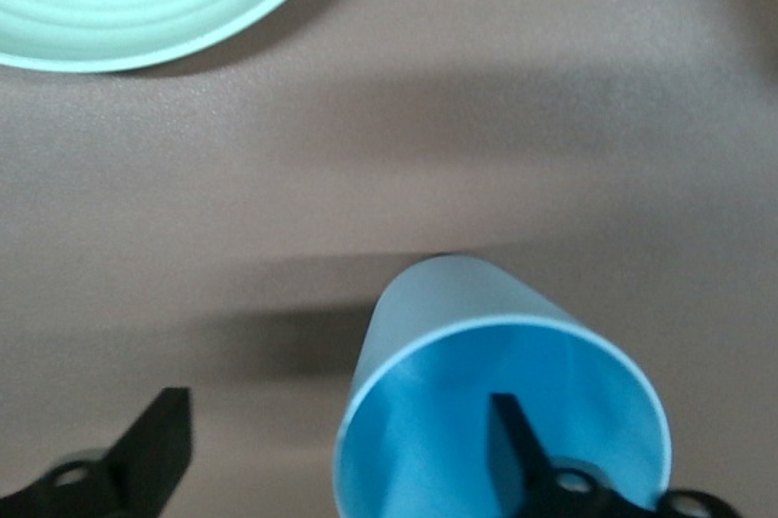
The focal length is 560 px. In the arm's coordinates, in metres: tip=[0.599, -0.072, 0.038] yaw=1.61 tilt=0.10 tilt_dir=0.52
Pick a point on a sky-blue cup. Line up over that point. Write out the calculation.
Sky-blue cup: at (421, 497)
Where the gripper would land: (339, 426)
Error right in the image ≈ 0.024 m
Error up in the image ≈ -0.020 m
Image right, in the arm's axes = (cos(yaw), sin(yaw)) = (cos(1.61), sin(1.61)) = (-0.039, 0.999)
Image up, in the arm's axes = (-sin(yaw), cos(yaw)) = (-0.999, -0.039)
Move = error right × image right + error up × image up = 0.024 × (-0.039, 0.999) + (-0.020) × (-0.999, -0.039) = (0.019, 0.025) m
Goal = tip + move = (0.599, -0.072) + (0.019, 0.025) = (0.618, -0.047) m
Length of the move = √(0.019² + 0.025²) = 0.031 m
Lined up already (within 0.02 m)? 0.031 ≥ 0.02, so no
